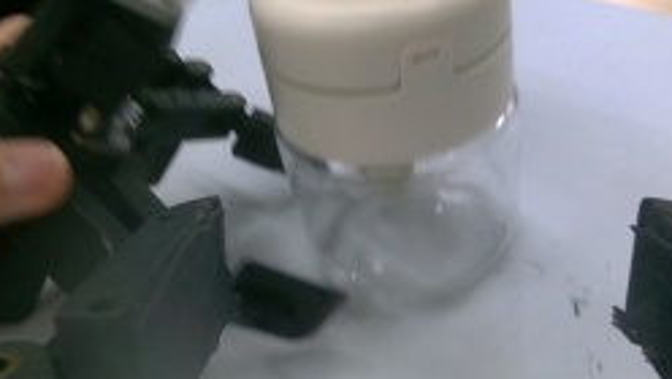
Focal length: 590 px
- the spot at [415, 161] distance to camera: 172 millimeters
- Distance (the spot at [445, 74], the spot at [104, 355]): 116 millimeters
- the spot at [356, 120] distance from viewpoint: 165 millimeters
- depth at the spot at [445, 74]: 157 millimeters
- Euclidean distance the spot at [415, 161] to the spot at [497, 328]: 75 millimeters
